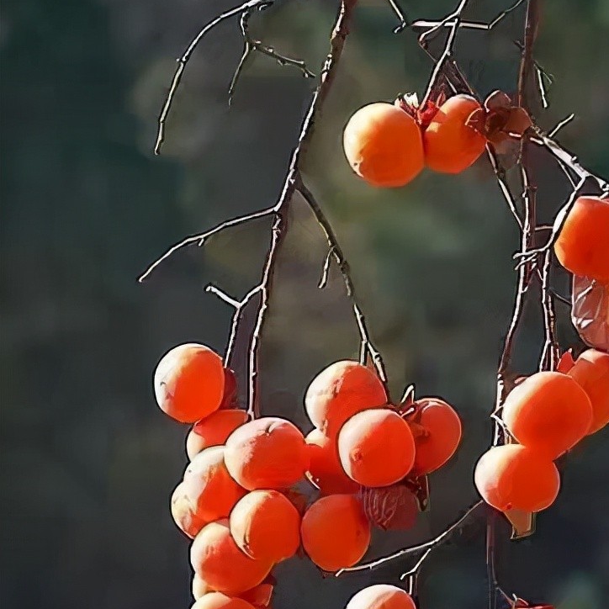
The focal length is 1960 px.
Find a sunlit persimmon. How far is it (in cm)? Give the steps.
Position in the image: (548, 412)
Endpoints: (503, 407), (592, 419)
Size in the image = √((592 - 503)² + (419 - 407)²) = 90 px
Actual size ≈ 4.9 cm
Depth = focal length · actual size / size in the image = 1960 · 4.9 / 90 = 106.7 cm
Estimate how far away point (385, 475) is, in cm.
107.5
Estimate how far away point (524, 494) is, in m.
1.085
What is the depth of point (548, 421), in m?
1.067
